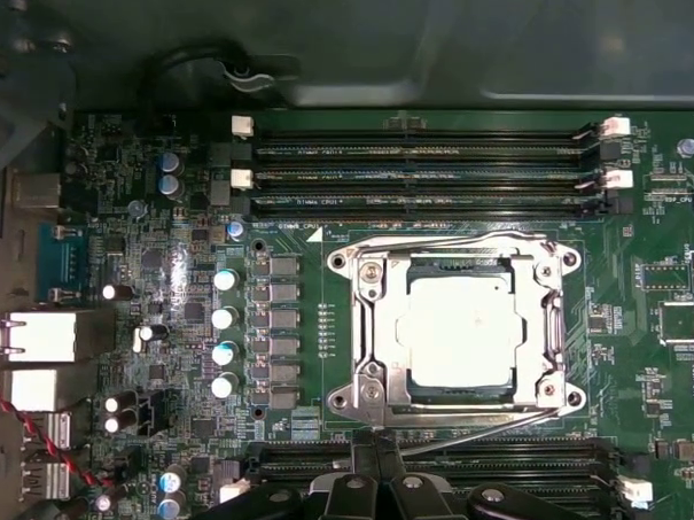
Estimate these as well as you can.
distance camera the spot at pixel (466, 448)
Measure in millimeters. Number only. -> 177
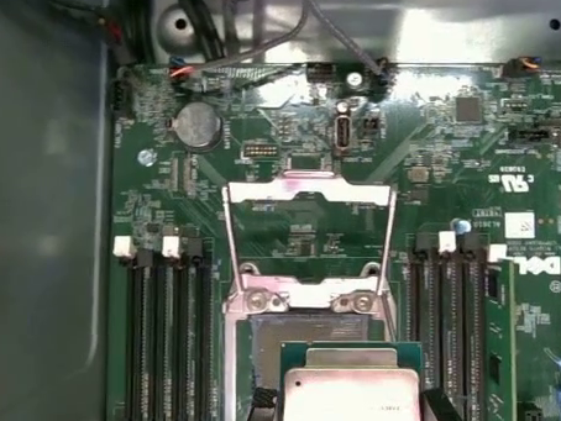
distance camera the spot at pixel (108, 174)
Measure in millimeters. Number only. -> 228
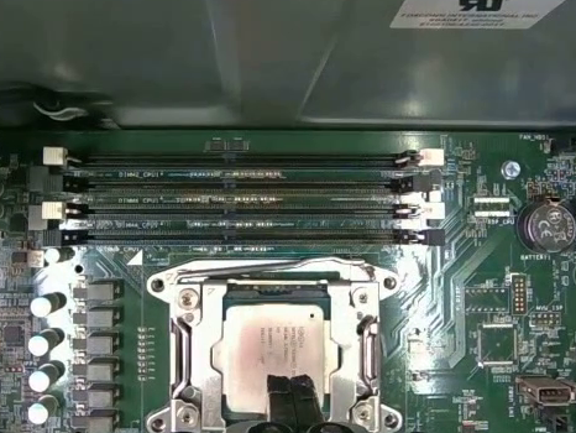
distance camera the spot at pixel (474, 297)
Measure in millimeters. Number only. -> 207
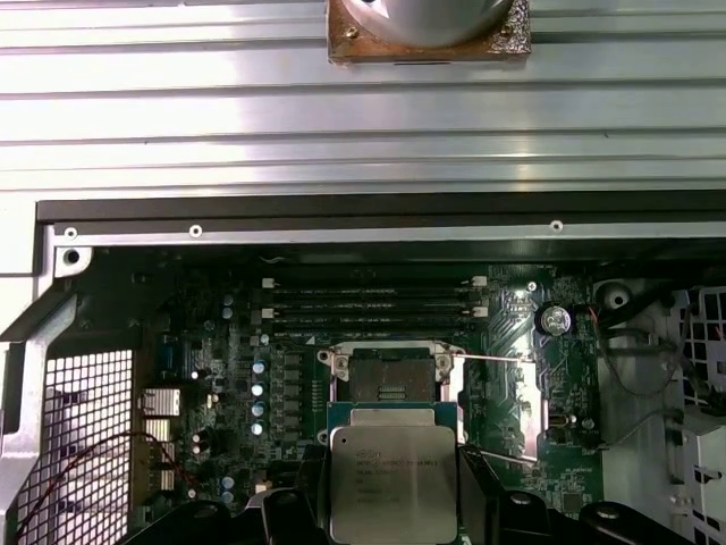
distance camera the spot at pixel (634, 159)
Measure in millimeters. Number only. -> 340
